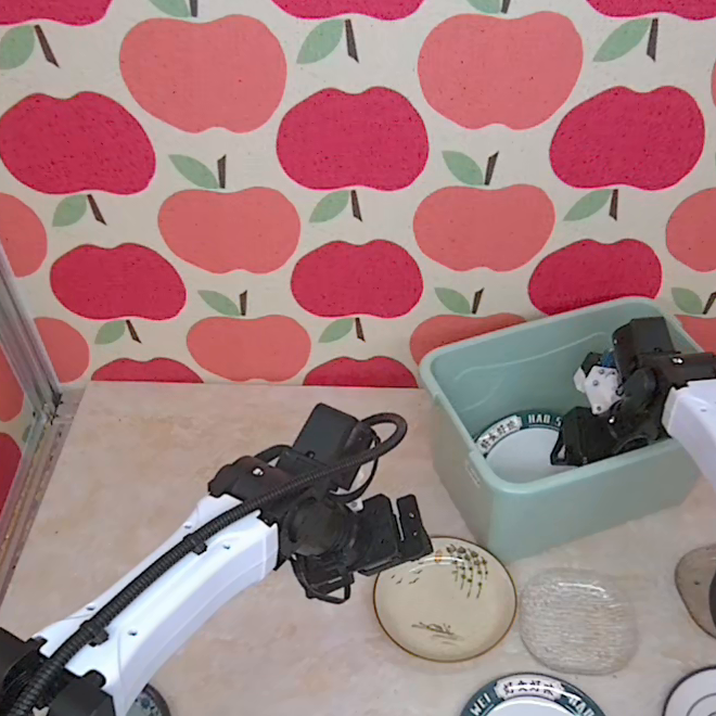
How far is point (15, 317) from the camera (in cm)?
112.9
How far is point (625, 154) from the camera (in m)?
0.99
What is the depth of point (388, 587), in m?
1.00
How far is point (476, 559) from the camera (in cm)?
102.6
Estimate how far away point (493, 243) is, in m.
1.08
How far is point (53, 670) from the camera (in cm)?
45.4
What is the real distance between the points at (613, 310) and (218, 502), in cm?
70.3
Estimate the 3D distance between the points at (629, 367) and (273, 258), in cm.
50.5
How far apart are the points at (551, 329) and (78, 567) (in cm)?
70.4
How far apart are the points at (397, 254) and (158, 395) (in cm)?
43.5
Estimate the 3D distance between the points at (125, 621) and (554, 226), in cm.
80.9
